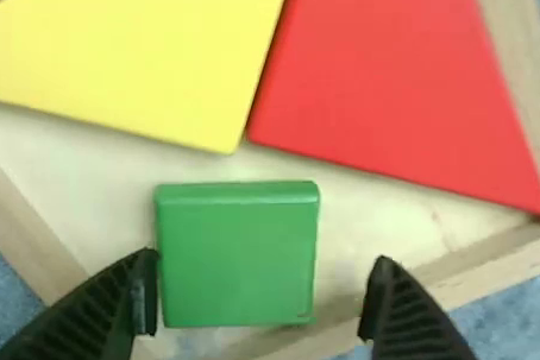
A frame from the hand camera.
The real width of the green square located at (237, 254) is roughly 3.4 cm.
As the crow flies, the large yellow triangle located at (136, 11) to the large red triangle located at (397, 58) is 5.0 cm.
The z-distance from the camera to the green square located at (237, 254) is 11.8 cm.
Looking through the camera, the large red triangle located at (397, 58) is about 10.2 cm away.
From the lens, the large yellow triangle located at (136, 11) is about 9.9 cm away.
